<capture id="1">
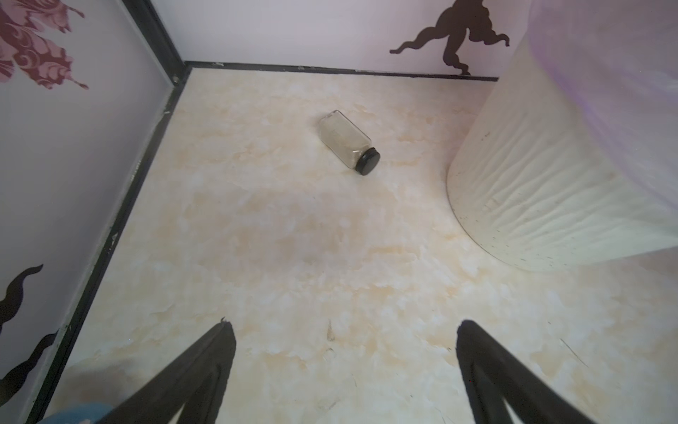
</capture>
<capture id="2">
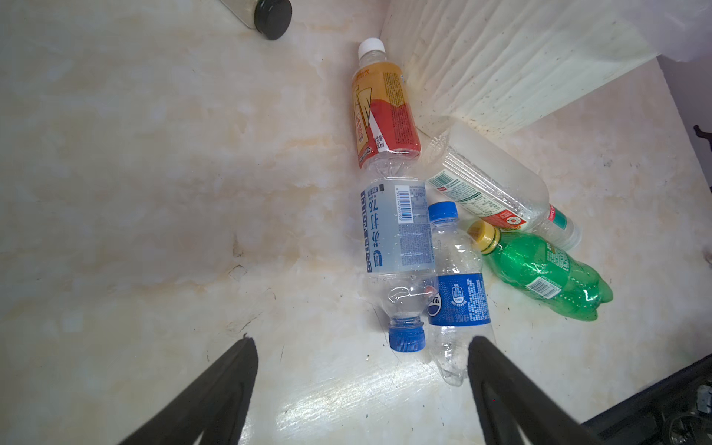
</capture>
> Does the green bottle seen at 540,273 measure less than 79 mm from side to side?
yep
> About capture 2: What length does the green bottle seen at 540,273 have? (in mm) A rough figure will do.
I'd put the green bottle seen at 540,273 at 149 mm.
